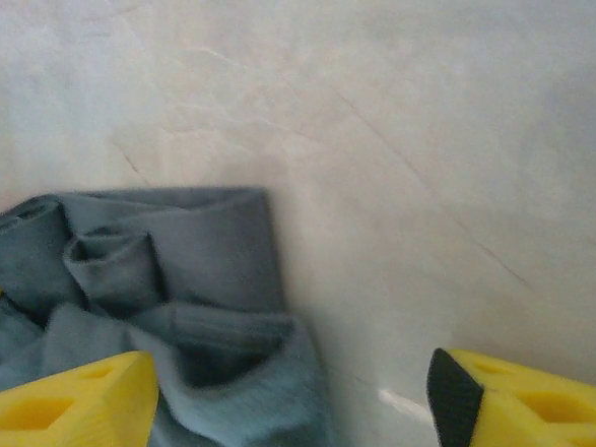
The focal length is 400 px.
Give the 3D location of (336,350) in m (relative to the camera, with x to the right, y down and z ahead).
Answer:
(0.011, 0.038, 0.119)

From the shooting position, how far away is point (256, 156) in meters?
0.122

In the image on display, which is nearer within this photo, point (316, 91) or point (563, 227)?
point (563, 227)

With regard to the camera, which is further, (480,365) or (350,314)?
(350,314)

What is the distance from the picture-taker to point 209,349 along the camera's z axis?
12.2cm

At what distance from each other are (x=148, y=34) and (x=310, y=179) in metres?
0.084

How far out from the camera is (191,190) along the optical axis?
142 millimetres

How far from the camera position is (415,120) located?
92mm

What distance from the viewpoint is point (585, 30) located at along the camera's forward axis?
0.236 feet

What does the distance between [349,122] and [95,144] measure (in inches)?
5.01

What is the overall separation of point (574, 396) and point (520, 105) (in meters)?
0.054

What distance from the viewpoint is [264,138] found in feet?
0.390

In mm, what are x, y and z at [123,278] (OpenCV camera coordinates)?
(-63, 20, 142)

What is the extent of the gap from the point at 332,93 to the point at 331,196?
0.088 ft

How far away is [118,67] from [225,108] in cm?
6.2

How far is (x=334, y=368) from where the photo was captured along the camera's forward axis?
12.1 centimetres

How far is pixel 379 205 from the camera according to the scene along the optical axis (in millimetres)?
102

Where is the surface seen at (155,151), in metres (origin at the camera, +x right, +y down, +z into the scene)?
(-0.054, -0.027, 0.151)

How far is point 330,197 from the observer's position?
110 millimetres

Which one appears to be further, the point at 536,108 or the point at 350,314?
the point at 350,314
